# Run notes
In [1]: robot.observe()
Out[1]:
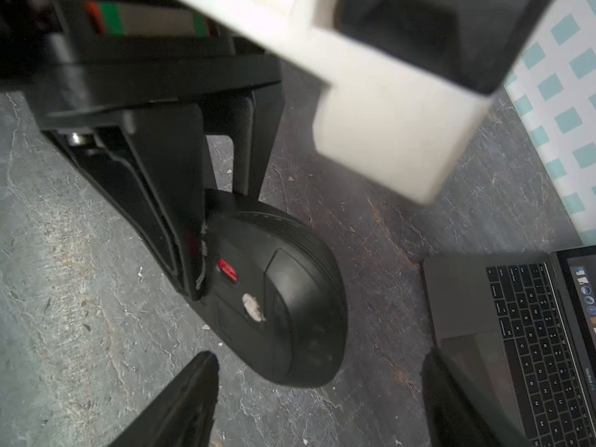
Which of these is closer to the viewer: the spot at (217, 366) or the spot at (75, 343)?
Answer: The spot at (217, 366)
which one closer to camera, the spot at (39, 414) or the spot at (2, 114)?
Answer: The spot at (39, 414)
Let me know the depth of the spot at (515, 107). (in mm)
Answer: Approximately 504 mm
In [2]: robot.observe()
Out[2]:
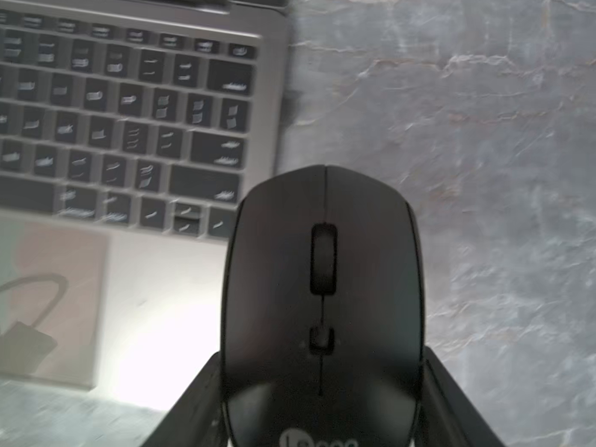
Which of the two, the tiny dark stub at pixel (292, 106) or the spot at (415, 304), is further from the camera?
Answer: The tiny dark stub at pixel (292, 106)
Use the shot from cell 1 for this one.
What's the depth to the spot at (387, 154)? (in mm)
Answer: Approximately 54 mm
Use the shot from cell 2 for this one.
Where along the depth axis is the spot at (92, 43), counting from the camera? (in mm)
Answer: Approximately 162 mm
